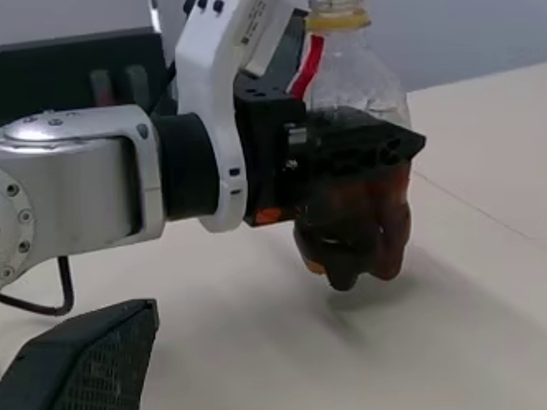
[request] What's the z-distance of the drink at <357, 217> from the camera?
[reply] That's 335 mm.
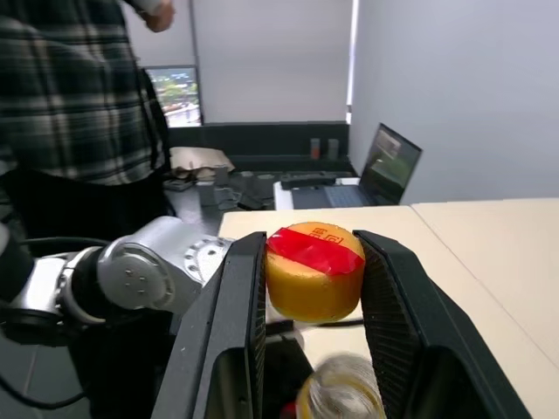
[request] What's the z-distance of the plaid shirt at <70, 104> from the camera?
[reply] That's 579 mm.
